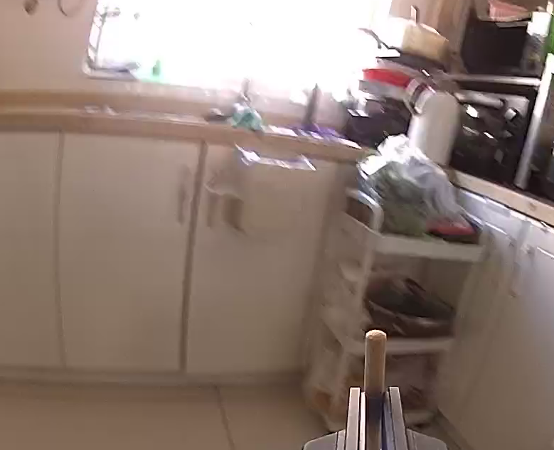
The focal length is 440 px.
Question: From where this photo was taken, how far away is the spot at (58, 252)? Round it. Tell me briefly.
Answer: Along the camera's viewing axis, the spot at (58, 252) is 106 centimetres out.

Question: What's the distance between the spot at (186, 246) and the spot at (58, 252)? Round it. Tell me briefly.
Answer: Between the spot at (186, 246) and the spot at (58, 252), the distance is 35 centimetres.

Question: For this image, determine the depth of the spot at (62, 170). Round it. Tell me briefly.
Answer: The spot at (62, 170) has a depth from the camera of 101 centimetres.

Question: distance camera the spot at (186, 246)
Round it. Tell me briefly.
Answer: In this image, the depth of the spot at (186, 246) is roughly 114 centimetres.

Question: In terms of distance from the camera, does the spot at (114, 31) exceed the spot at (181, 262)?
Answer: yep

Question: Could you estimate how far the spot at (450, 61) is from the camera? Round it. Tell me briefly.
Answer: The distance from the camera to the spot at (450, 61) is 147 centimetres.

